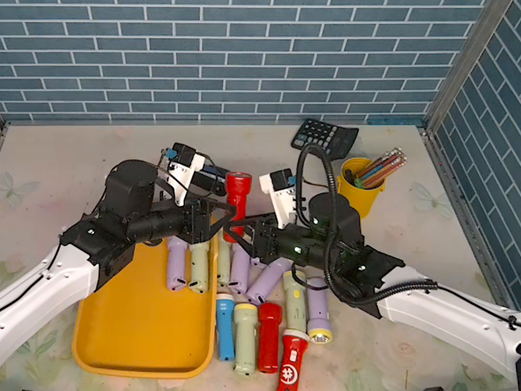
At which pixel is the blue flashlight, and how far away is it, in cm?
(226, 303), 88.2 cm
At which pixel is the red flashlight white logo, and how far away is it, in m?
(294, 347), 0.832 m
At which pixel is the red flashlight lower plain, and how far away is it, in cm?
(268, 326), 86.3 cm
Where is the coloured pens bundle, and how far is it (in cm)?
(373, 175), 97.8 cm
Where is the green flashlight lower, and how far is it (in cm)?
(245, 314), 86.5 cm
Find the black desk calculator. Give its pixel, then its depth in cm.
(327, 140), 117.7 cm
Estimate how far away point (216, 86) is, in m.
1.196
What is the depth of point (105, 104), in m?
1.239
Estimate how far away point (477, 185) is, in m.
1.096
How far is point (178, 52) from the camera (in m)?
1.111
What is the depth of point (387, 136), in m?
1.236
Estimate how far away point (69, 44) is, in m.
1.091
